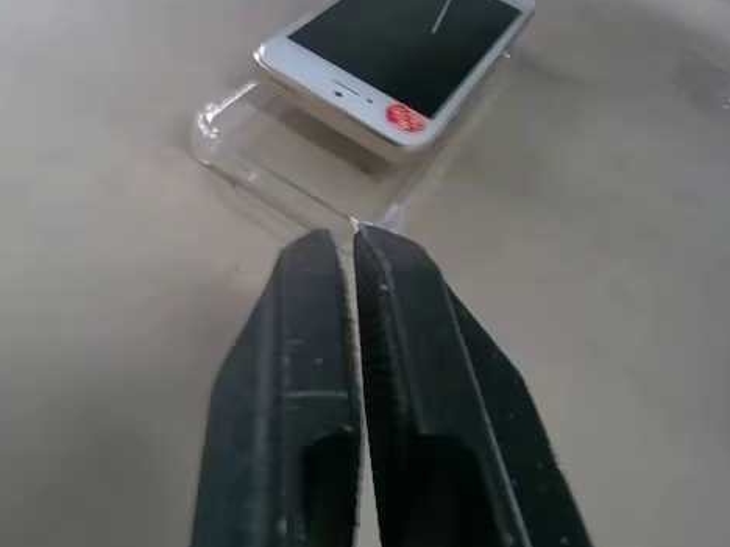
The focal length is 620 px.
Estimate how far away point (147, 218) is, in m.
0.126
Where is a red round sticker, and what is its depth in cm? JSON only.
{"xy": [401, 116], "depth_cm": 16.2}
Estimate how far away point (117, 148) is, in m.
0.136
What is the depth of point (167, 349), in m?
0.105
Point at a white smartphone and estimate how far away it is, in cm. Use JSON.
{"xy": [390, 61], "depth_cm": 17.7}
